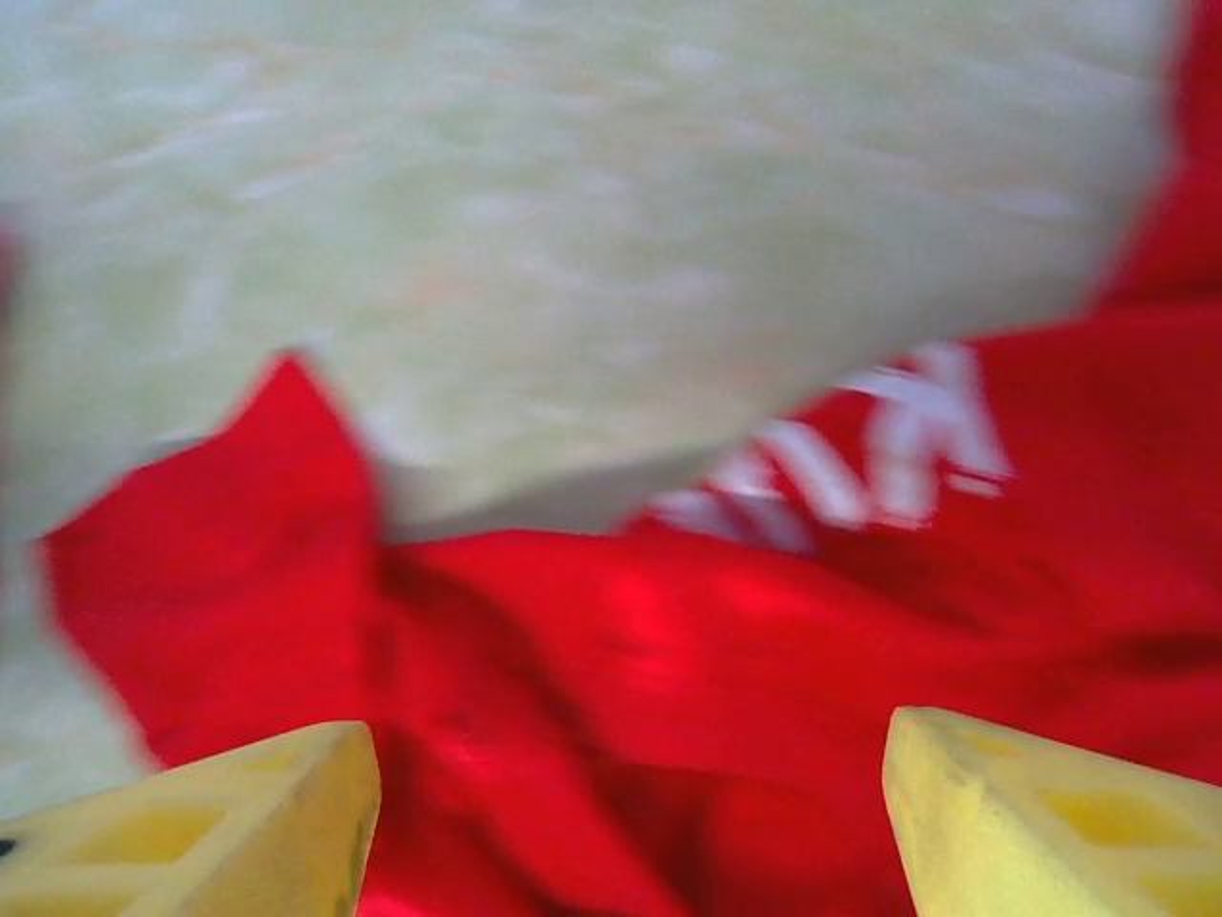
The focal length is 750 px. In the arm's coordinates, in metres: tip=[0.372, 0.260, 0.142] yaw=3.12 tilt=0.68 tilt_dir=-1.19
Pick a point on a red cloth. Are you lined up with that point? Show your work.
Red cloth: pixel (631, 721)
Where the gripper would land if lowered vertically: (745, 674)
Offset right in the picture ~ -0.030 m
Offset up in the picture ~ -0.012 m
Picture right, in the arm's axes = (cos(yaw), sin(yaw)) = (cos(3.12), sin(3.12)) = (-1.000, 0.022)
Picture up, in the arm's axes = (-sin(yaw), cos(yaw)) = (-0.022, -1.000)
Move = offset right * picture right + offset up * picture up = -0.030 * (-1.000, 0.022) + (-0.012) * (-0.022, -1.000) = (0.030, 0.011) m
New position = tip + move = (0.372, 0.260) + (0.030, 0.011) = (0.402, 0.271) m
Length of the move = sqrt(0.030**2 + 0.011**2) = 0.032 m
Lined up (within 0.02 m)? 0.032 >= 0.02, so no
